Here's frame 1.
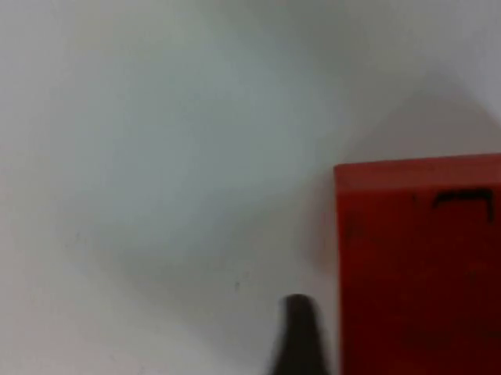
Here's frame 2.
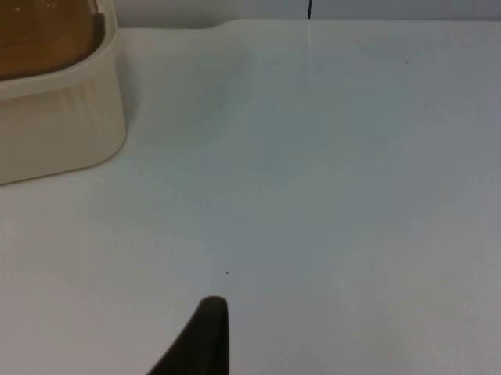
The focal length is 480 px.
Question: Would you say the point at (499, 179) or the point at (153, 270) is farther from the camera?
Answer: the point at (499, 179)

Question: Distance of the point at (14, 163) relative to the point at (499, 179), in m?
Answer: 0.510 metres

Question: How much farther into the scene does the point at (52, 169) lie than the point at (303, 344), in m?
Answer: 0.115 metres

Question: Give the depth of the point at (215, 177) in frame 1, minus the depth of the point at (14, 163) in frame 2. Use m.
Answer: -0.345 metres

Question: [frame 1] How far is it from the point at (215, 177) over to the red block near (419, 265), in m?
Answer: 0.070 metres

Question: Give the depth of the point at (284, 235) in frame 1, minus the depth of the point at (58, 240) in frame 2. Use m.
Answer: -0.326 metres

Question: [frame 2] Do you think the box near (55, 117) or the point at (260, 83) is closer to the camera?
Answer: the box near (55, 117)

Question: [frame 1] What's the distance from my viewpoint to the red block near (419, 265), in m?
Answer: 0.092 metres

